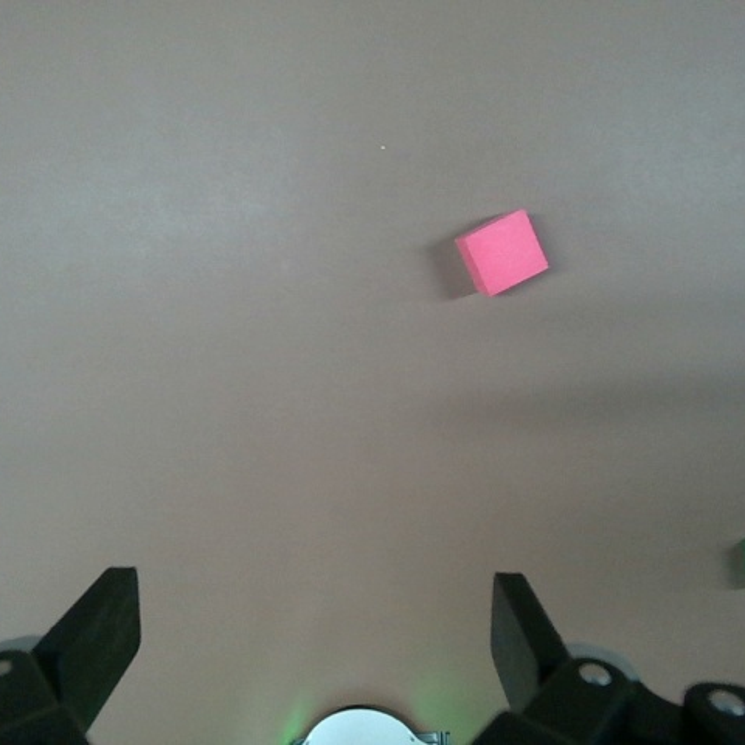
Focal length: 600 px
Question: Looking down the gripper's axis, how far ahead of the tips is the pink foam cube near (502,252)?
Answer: About 392 millimeters

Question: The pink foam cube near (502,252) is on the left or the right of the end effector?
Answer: Right

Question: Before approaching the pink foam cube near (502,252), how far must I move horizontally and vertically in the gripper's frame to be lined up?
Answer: Right 143 millimeters, then up 143 millimeters

